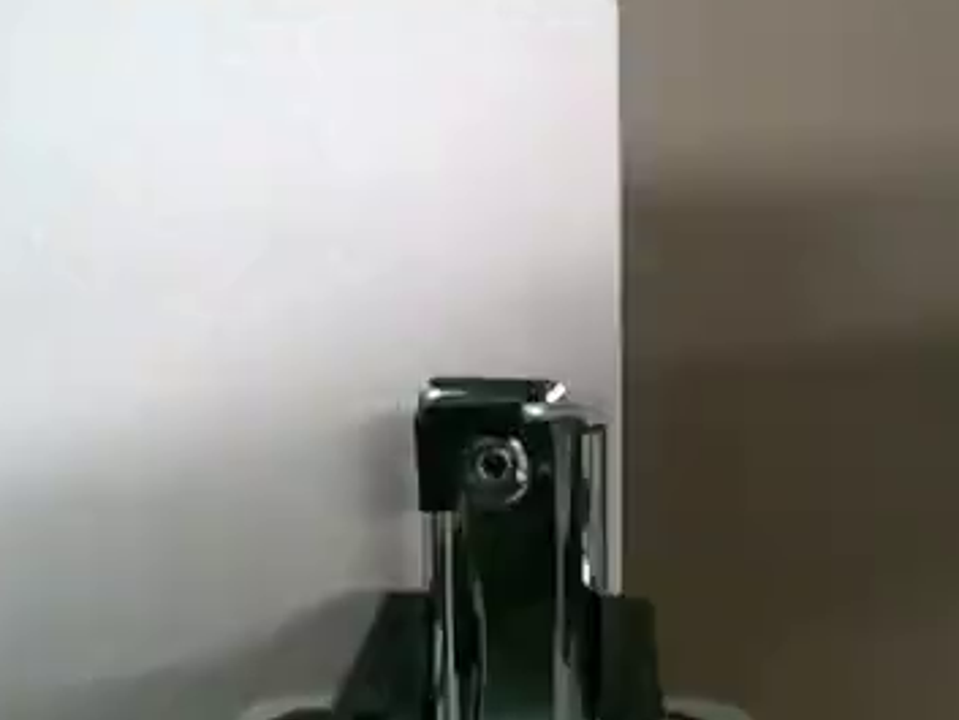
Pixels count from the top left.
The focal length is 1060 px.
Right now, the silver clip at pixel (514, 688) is 0.5 in from the gripper tips.
